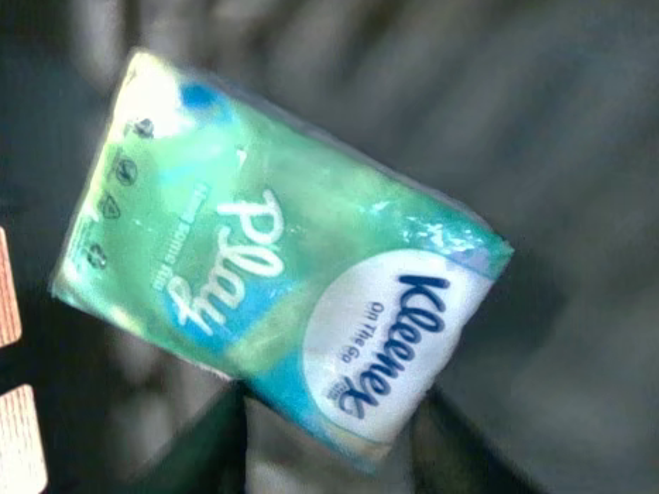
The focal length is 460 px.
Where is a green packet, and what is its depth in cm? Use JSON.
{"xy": [299, 270], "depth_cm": 7.5}
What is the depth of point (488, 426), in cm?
10.6
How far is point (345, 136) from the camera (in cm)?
10.3
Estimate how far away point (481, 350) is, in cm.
10.5
